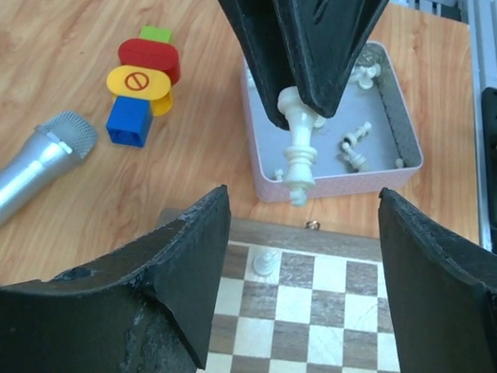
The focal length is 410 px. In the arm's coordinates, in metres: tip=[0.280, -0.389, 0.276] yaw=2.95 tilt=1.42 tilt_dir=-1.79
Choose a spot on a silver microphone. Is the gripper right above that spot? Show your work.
Silver microphone: at (57, 148)
Going straight down, the gripper lands at: (303, 201)
Offset right in the picture: about -0.192 m
Offset up in the picture: about 0.123 m
Picture right, in the arm's axes = (cos(yaw), sin(yaw)) = (cos(2.95), sin(2.95)) = (-0.982, 0.190)
Picture up, in the arm's axes = (-sin(yaw), cos(yaw)) = (-0.190, -0.982)
Move = offset right * picture right + offset up * picture up = -0.192 * (-0.982, 0.190) + 0.123 * (-0.190, -0.982) = (0.165, -0.157) m
New position = tip + move = (0.280, -0.389) + (0.165, -0.157) = (0.445, -0.546) m
Length of the move = sqrt(0.165^2 + (-0.157)^2) = 0.228 m
Lined up (within 0.02 m)? 0.228 >= 0.02, so no
